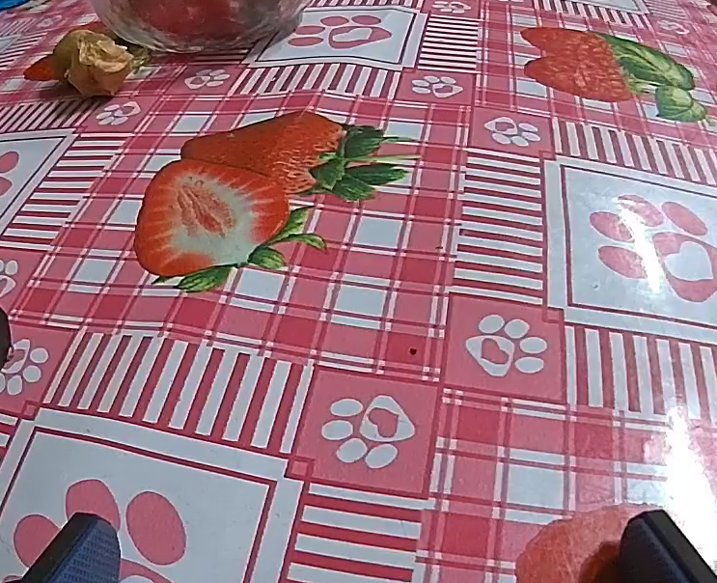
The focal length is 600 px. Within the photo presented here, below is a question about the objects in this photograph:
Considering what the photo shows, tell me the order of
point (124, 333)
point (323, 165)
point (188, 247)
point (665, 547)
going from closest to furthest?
point (665, 547) → point (124, 333) → point (188, 247) → point (323, 165)

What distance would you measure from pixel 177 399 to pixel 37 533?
4.7 cm

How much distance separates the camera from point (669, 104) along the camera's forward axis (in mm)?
223

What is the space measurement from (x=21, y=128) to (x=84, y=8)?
15.4cm

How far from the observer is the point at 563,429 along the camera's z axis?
0.126 meters

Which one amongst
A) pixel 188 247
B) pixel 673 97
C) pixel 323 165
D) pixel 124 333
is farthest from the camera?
pixel 673 97

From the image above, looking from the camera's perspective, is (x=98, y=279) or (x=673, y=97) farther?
(x=673, y=97)

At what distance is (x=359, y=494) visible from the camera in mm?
117

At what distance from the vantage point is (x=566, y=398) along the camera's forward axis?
0.431ft

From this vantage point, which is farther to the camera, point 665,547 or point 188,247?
point 188,247

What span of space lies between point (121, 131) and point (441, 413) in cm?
16.8

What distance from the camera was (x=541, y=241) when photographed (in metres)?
0.166

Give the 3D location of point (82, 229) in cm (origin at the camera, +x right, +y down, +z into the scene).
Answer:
(-8.9, -2.2, 17.8)

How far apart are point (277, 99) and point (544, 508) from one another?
17.6 centimetres

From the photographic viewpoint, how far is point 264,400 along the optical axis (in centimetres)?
13.3

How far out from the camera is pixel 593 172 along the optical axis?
188mm

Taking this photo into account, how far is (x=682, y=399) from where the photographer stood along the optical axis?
129mm

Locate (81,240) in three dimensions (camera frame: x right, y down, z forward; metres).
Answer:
(-0.088, -0.018, 0.174)

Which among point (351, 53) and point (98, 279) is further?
point (351, 53)

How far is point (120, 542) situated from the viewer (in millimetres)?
110

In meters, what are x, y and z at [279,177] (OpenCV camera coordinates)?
(-0.025, -0.037, 0.188)

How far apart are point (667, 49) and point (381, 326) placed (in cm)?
23.7

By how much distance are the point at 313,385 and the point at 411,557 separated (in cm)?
4.6
